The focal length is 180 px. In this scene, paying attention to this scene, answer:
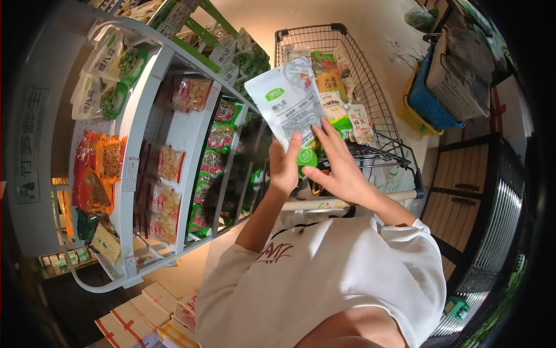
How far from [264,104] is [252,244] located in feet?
0.935

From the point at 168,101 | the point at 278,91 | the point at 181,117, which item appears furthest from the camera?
the point at 181,117

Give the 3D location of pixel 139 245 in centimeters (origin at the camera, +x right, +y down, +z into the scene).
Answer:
(-60.4, 31.8, 62.7)

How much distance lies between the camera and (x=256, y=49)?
0.743 m

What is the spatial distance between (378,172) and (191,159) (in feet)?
4.329

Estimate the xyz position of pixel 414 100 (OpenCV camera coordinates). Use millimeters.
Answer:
(996, -527, 810)

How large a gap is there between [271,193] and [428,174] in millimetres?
1571

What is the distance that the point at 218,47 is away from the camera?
22.88 inches

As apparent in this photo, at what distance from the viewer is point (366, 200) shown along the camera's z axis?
0.912 feet

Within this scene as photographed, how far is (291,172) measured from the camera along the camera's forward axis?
0.972 feet

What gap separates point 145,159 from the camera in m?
0.638

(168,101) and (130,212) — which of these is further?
(168,101)

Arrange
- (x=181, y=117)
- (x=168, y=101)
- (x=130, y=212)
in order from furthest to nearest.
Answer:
(x=181, y=117)
(x=168, y=101)
(x=130, y=212)

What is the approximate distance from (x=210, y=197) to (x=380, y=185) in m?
1.215

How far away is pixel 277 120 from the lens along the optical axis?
27.5cm

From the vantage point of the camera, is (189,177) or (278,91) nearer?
(278,91)

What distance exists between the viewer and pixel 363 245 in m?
0.242

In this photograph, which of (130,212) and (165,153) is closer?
(130,212)

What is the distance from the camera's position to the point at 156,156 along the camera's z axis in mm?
643

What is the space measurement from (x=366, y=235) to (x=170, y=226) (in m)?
0.747

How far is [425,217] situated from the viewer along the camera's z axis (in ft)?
3.342

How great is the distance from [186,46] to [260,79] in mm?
462

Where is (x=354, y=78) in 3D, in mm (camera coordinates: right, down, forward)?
(452, -516, 738)
